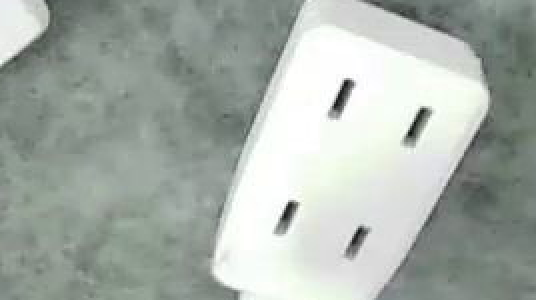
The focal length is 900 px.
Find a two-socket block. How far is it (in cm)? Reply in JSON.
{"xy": [355, 159], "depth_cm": 13.9}
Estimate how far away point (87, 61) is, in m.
0.16
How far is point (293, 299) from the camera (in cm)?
15.3
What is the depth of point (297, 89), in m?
0.14
